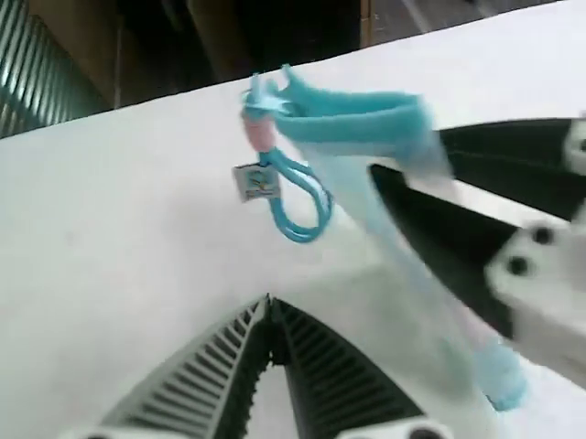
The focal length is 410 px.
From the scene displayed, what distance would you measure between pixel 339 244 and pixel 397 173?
0.194 m

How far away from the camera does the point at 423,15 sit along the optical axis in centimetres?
161.2

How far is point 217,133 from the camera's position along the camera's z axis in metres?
0.451

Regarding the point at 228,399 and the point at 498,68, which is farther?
the point at 498,68

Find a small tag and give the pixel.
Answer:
(256,181)

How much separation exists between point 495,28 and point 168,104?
1.262 ft

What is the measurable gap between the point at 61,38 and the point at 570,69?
1303 mm

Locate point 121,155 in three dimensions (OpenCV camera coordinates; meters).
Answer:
(-0.191, -0.071, 0.458)

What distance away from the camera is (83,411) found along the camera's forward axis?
322 millimetres

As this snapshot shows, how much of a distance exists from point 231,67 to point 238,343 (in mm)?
1520

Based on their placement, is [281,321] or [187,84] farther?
[187,84]

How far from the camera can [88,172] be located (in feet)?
1.486

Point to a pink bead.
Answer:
[256, 133]

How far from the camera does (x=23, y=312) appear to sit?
37.6 centimetres

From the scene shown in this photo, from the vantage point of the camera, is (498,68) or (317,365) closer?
(317,365)

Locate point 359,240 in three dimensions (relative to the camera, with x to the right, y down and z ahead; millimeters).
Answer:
(56, 19, 358)

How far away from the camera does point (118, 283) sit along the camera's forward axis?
1.232 ft

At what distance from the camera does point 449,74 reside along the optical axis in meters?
0.443

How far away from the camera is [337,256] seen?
0.354 meters
